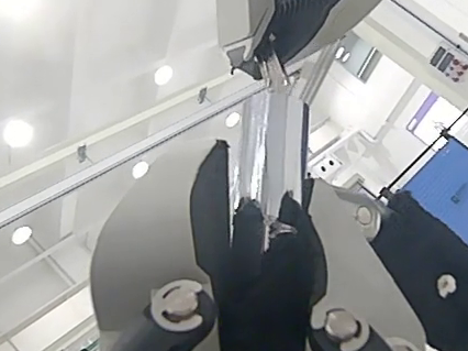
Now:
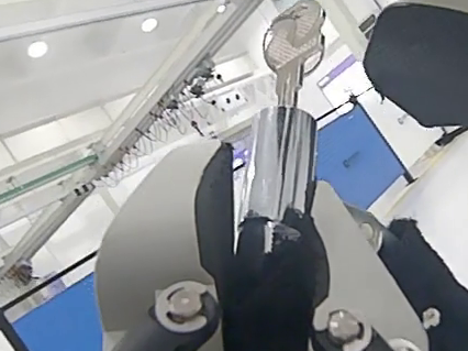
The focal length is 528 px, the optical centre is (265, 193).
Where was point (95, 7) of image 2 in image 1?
[180, 118]
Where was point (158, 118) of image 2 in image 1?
hidden
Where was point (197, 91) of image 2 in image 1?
hidden
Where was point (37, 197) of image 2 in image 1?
hidden
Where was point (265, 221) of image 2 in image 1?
moved
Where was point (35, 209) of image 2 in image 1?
hidden
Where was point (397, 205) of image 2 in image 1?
out of view
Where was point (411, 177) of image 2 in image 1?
out of view
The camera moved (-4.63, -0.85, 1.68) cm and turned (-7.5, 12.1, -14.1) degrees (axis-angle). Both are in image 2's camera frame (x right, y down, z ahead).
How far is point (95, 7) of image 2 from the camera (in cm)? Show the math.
Same point in image 1: (180, 118)
Lens distortion: small
With the camera's turn undone = (180, 118) rotated by (7.5, -12.1, 14.1) degrees = (88, 5)
Disparity in x = 88 - 95 = -7 px, too small to triangulate
Depth ≈ 533.1 cm
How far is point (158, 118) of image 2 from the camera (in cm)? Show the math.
Same point in image 1: hidden, so can't triangulate
Depth ≈ 685.0 cm
